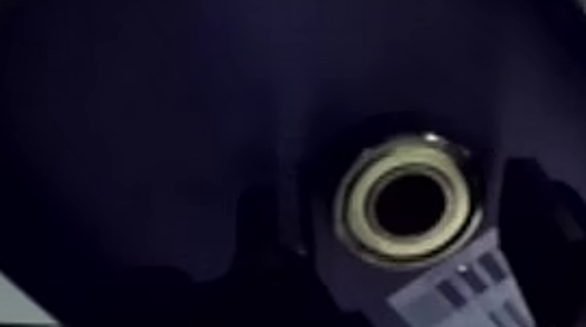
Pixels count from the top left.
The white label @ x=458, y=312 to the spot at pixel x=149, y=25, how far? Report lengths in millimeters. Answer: 106 mm
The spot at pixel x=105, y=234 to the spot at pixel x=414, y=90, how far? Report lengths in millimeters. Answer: 79 mm
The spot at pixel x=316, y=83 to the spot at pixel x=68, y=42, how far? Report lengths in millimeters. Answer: 54 mm
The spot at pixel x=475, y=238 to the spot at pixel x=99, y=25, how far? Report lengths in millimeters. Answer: 101 mm
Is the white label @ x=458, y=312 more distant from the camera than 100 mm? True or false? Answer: True
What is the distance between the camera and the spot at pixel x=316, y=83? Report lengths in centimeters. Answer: 18.0 cm
